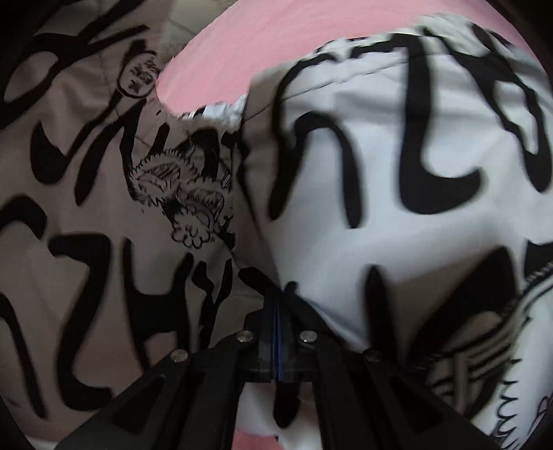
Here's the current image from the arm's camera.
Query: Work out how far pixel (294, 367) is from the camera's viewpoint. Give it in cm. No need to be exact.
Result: 7 centimeters
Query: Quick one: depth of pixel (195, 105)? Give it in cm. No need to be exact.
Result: 38 centimeters
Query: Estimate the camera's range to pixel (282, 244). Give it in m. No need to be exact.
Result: 0.14 meters
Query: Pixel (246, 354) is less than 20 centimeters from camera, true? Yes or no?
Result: yes
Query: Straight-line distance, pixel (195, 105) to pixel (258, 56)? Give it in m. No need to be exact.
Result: 0.20 meters
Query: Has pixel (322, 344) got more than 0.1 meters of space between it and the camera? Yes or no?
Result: no
